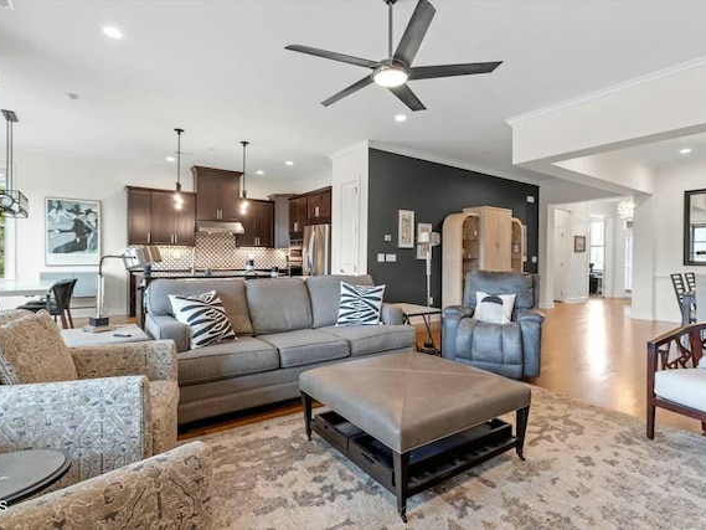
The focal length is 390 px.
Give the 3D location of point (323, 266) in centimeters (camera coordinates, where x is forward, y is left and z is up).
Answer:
(677, 51, -2)

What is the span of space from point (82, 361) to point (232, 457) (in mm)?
955

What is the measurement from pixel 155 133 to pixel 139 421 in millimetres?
5000

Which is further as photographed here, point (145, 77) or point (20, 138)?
point (20, 138)

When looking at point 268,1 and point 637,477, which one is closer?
point 637,477

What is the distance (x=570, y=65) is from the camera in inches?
127

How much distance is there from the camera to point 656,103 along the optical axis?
3407mm

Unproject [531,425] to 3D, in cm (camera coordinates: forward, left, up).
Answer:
(259, -121, -108)

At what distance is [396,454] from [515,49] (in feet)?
9.94

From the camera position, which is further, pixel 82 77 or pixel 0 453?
pixel 82 77

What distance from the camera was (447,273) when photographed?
6.43m

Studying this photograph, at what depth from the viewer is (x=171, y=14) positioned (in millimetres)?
2645

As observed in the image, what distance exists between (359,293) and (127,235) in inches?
206

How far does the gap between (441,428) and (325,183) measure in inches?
266

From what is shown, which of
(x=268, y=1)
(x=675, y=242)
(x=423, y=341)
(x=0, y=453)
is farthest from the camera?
(x=675, y=242)

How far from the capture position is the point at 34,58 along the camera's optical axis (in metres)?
3.33

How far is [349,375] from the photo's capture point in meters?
2.26

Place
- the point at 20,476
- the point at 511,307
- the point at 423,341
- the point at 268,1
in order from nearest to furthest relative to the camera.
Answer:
the point at 20,476
the point at 268,1
the point at 511,307
the point at 423,341

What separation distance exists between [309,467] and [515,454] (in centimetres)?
118

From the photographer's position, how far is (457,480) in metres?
1.97

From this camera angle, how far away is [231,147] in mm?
5954

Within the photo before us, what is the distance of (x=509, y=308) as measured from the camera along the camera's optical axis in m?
3.81

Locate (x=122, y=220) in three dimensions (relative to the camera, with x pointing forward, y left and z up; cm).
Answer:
(703, 412, 80)
